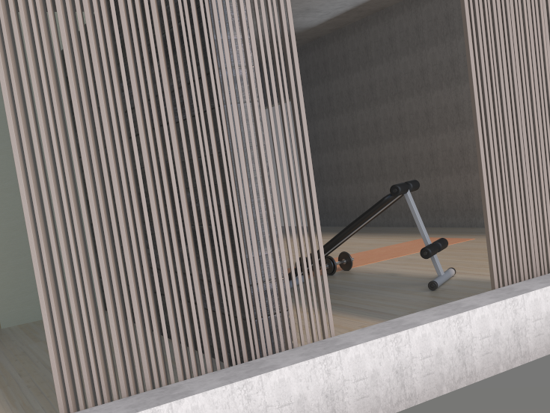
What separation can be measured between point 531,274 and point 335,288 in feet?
6.60

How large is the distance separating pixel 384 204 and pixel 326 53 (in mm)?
5361

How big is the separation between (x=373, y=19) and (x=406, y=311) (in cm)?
555

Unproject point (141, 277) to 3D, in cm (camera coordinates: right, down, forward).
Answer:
(-46, 25, 230)

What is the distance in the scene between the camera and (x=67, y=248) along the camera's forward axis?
2.21 meters

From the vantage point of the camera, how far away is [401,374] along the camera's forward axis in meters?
2.59

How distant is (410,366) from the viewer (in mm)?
2607

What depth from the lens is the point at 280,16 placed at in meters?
2.64

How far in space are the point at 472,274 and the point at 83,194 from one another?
340 centimetres

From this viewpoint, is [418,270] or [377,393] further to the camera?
[418,270]

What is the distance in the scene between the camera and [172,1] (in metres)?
2.38

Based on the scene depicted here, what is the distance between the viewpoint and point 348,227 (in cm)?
483

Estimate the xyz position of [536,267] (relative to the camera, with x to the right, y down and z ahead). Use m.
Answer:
(1.30, 0.30, 3.28)

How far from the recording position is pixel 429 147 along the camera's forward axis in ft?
26.4

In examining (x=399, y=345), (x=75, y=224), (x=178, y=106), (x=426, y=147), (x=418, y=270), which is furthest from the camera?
(x=426, y=147)

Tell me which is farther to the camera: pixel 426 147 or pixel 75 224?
pixel 426 147

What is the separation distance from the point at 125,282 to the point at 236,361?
1197 mm

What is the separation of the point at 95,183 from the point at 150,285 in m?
0.40

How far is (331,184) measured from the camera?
1000 cm

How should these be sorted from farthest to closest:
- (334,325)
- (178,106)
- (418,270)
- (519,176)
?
1. (418,270)
2. (334,325)
3. (519,176)
4. (178,106)

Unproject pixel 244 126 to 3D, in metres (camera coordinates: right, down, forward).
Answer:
(-0.11, -0.30, 2.51)

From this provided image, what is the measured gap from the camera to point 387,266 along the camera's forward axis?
5.75m

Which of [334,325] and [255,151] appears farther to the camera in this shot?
[334,325]
